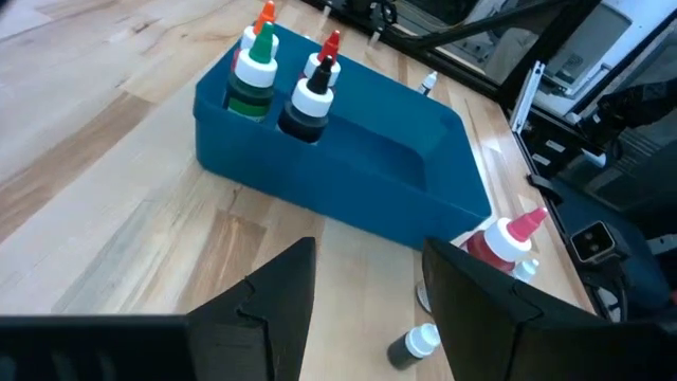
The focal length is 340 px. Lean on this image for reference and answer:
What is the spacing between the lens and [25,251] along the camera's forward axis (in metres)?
0.190

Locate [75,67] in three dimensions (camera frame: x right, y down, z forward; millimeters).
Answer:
(-233, -111, 298)

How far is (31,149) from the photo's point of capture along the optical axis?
0.231 metres

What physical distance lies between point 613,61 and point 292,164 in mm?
3640

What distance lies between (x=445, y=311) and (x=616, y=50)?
3.721m

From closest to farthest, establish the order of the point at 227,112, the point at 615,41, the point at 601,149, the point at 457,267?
the point at 457,267, the point at 227,112, the point at 601,149, the point at 615,41

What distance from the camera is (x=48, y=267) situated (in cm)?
18.9

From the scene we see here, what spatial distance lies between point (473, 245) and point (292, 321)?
193 mm

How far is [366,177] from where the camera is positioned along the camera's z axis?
10.31 inches

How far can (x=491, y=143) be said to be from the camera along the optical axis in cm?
58.1

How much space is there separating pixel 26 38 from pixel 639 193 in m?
1.914

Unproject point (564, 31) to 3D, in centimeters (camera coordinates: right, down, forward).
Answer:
(42.3, -30.7, 64.1)

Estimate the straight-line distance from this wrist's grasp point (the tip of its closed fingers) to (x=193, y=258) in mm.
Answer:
162

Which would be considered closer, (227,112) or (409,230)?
(227,112)

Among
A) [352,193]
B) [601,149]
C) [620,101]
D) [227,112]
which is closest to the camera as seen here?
[227,112]

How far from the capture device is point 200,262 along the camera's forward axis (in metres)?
0.227

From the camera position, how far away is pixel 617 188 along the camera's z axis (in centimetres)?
146.1

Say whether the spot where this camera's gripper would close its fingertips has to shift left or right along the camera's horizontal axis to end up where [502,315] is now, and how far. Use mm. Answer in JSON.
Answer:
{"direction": "right", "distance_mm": 19}

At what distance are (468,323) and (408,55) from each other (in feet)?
2.369

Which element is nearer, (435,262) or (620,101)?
(435,262)

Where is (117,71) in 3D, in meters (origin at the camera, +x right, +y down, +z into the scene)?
(-0.208, -0.114, 0.316)

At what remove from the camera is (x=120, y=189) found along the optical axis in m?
0.238

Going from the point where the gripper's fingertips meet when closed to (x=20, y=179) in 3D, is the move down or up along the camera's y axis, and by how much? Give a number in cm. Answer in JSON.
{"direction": "up", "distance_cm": 2.8}

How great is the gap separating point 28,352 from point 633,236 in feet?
5.853

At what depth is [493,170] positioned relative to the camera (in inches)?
20.09

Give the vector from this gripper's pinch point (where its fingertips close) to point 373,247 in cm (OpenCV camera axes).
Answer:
(1.9, 2.8, 19.3)

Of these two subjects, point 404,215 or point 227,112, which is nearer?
point 227,112
